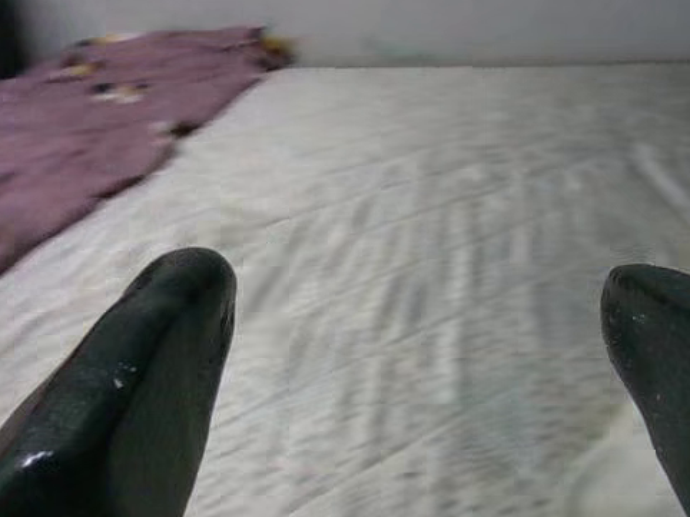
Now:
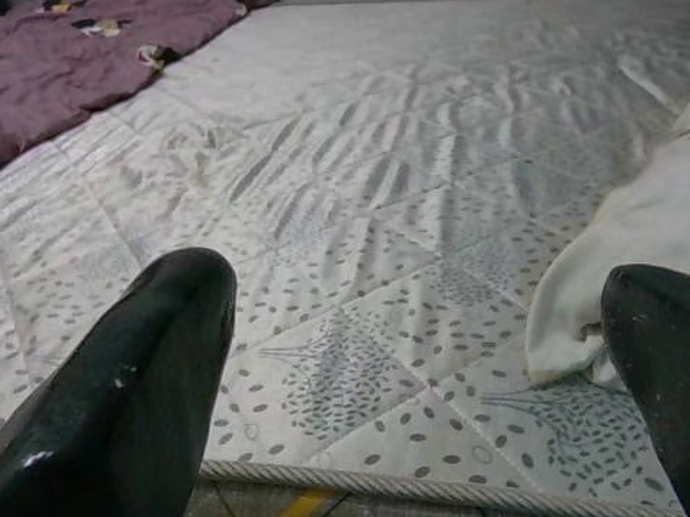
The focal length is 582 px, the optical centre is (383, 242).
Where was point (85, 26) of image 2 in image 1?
[103, 91]
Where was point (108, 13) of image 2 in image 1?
[125, 77]
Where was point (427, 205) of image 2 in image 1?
[443, 341]
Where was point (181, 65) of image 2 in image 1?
[195, 140]
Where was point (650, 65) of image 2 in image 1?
[668, 158]
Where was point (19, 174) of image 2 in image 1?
[26, 278]
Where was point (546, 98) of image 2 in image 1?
[562, 198]
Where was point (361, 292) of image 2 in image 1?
[375, 460]
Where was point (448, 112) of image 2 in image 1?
[464, 214]
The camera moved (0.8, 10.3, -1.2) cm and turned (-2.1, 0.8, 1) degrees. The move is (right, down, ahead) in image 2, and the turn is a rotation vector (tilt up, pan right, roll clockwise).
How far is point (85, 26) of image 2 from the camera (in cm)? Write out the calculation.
Same point in image 1: (103, 91)
Lens distortion: small
Corrected for the turn = (103, 91) rotated by (2.1, -0.8, -1) degrees = (87, 72)
Disparity in y = 72 - 26 = 46 px
Pixels from centre = 72 - 242 = -170 px
Depth = (focal length * move down - pixels from centre * move ahead) / disparity = (582 * 10.3 - (-170) * (-1.2)) / 46 = (5994.6 - 204) / 46 = 5790.6 / 46 = 125.9 cm
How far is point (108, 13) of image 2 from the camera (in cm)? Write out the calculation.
Same point in image 1: (125, 77)
Lens distortion: small
Corrected for the turn = (125, 77) rotated by (2.1, -0.8, -1) degrees = (109, 57)
Disparity in y = 57 - 13 = 44 px
Pixels from centre = 57 - 242 = -185 px
Depth = (focal length * move down - pixels from centre * move ahead) / disparity = (582 * 10.3 - (-185) * (-1.2)) / 44 = (5994.6 - 222) / 44 = 5772.6 / 44 = 131.2 cm
